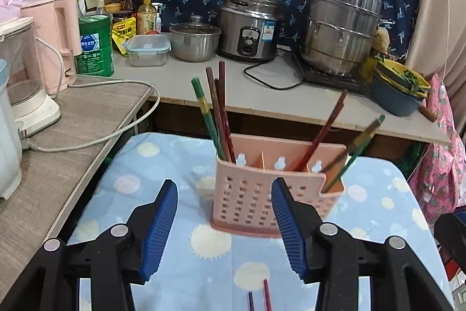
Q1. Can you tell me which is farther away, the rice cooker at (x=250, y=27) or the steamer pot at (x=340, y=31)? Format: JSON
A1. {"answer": "rice cooker"}

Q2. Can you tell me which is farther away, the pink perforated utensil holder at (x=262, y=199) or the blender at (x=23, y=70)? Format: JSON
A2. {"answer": "blender"}

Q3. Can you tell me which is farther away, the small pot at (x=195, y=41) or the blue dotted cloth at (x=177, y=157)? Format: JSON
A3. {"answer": "small pot"}

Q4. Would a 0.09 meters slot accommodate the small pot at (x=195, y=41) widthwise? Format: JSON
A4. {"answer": false}

